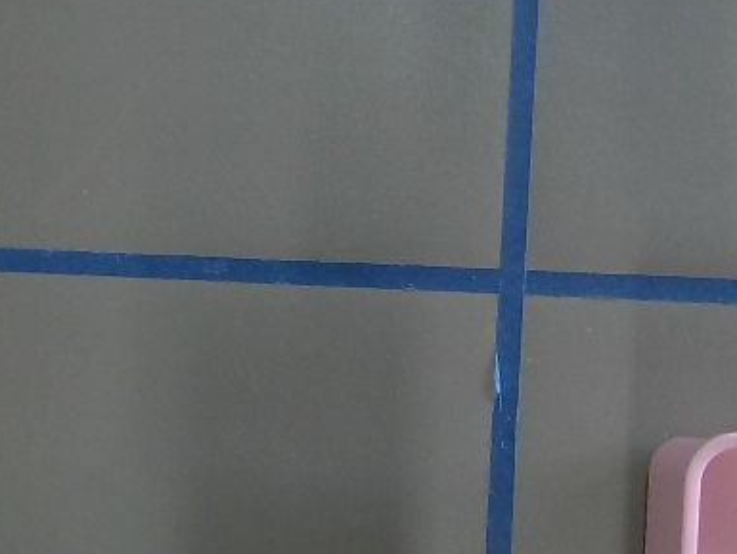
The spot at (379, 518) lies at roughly 348 mm from the camera.
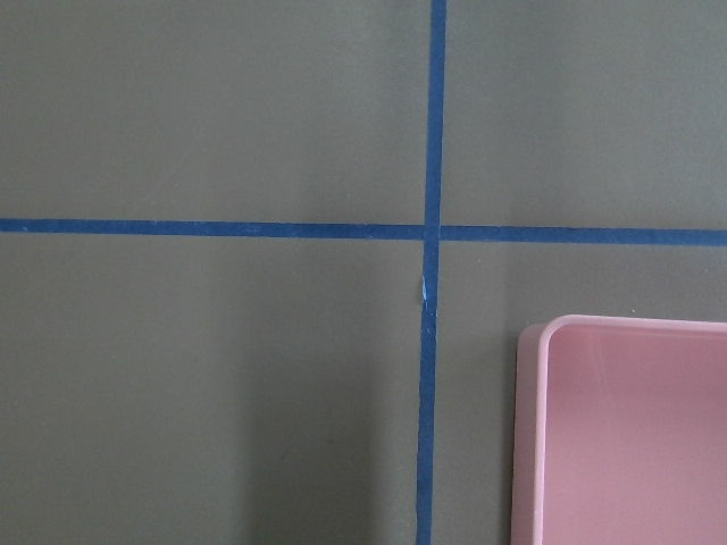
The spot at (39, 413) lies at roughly 367 mm from the camera.
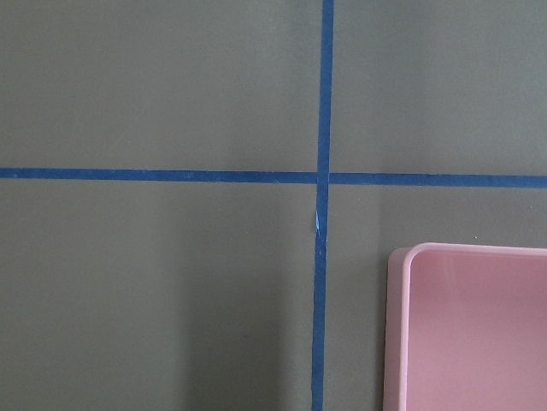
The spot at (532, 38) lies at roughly 330 mm from the camera.
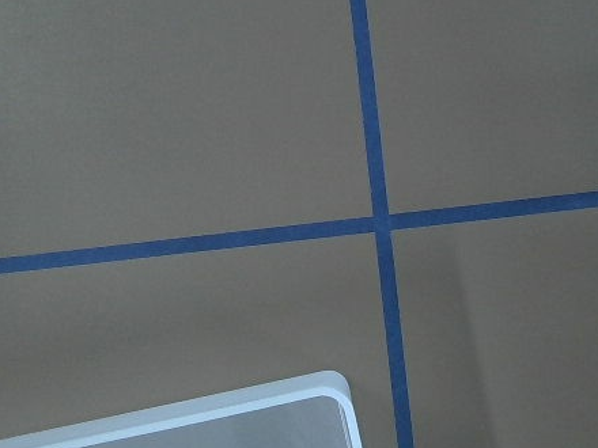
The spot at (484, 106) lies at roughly 388 mm from the camera.
